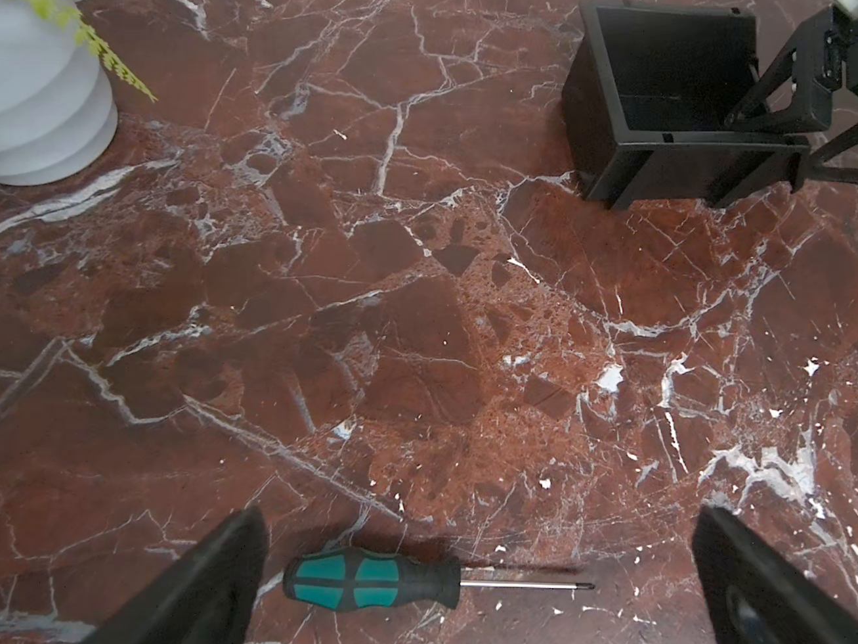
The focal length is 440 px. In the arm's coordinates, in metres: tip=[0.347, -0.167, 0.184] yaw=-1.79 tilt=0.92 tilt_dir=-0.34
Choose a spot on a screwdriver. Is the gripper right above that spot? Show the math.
Screwdriver: pixel (384, 578)
Spot straight below the gripper: (428, 525)
Offset right in the picture ≈ -0.023 m
Offset up in the picture ≈ -0.021 m
Picture right, in the arm's axes = (cos(yaw), sin(yaw)) = (cos(-1.79), sin(-1.79)) = (-0.217, -0.976)
Picture up, in the arm's axes = (-sin(yaw), cos(yaw)) = (0.976, -0.217)
Move = offset right × picture right + offset up × picture up = -0.023 × (-0.217, -0.976) + (-0.021) × (0.976, -0.217) = (-0.016, 0.027) m
New position = tip + move = (0.347, -0.167) + (-0.016, 0.027) = (0.331, -0.140) m
Length of the move = √((-0.016)² + 0.027²) = 0.031 m
Lined up (within 0.02 m)? 0.031 ≥ 0.02, so no
